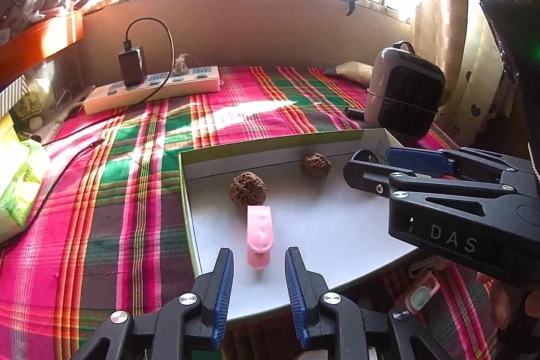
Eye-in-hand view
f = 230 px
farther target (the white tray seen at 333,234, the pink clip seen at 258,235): white tray
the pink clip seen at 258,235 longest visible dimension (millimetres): 48
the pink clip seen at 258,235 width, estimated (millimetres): 18
